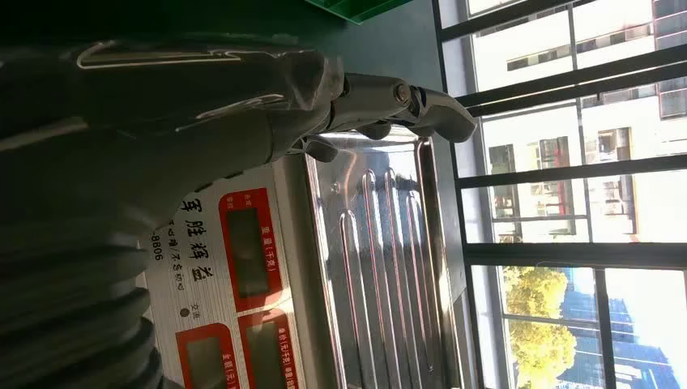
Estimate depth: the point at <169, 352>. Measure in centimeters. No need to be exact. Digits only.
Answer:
18
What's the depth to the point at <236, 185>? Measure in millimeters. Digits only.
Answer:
195
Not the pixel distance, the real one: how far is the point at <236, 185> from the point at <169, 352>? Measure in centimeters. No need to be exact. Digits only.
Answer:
9
